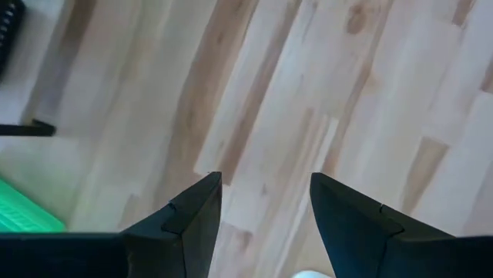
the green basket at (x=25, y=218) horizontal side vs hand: left
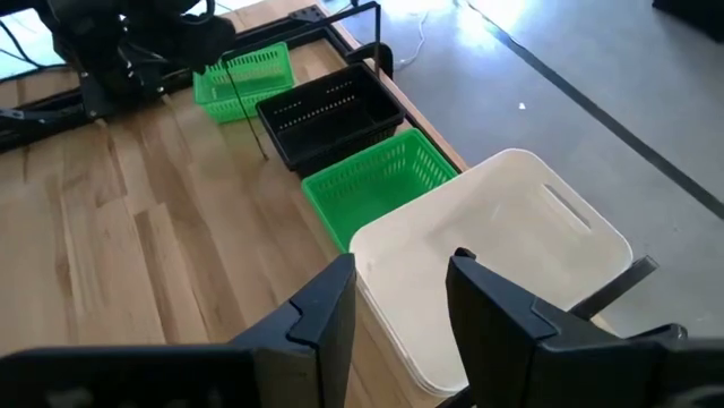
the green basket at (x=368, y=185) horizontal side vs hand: left
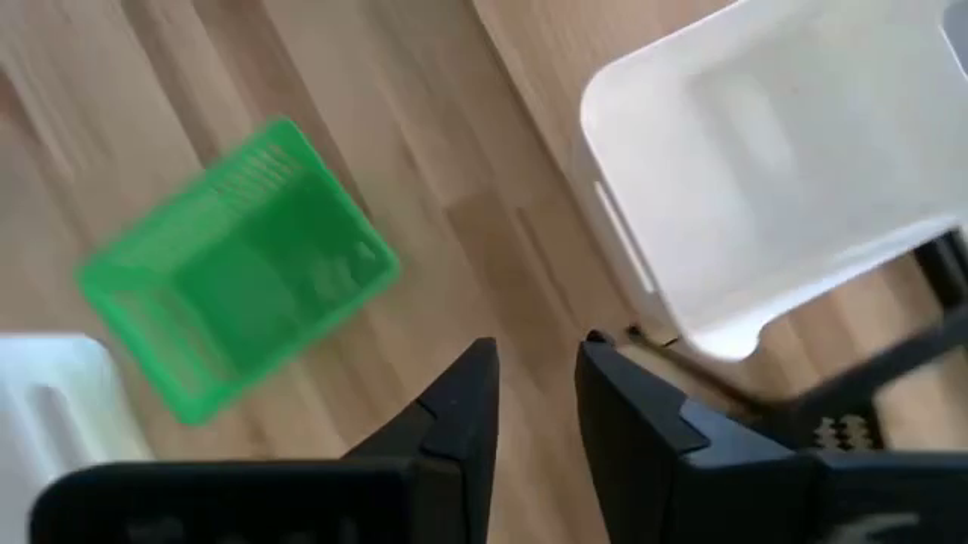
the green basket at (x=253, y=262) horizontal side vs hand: left
